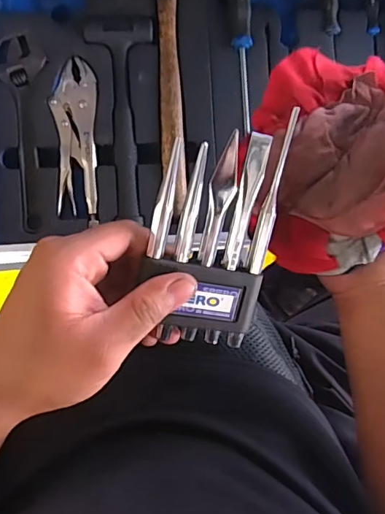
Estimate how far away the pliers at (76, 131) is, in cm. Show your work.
Edges: (74, 56), (75, 216)
True size across the line of sight ≈ 21.0 cm
Apparent size = √((75 - 74)² + (216 - 56)²) = 160 px
Focal length ≈ 470 px
Depth = focal length · true size / apparent size = 470 · 21.0 / 160 = 61.7 cm
